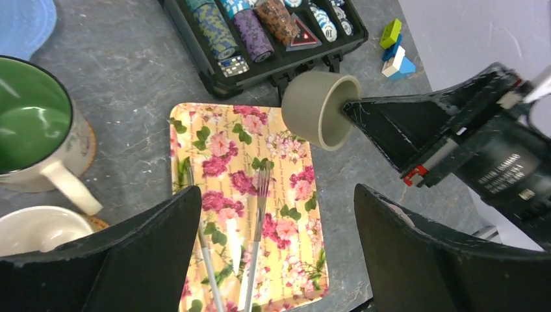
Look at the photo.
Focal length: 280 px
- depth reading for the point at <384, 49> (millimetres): 625
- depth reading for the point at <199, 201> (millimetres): 150
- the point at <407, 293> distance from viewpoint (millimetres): 88
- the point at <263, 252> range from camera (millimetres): 399
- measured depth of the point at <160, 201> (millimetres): 360
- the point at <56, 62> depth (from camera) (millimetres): 346
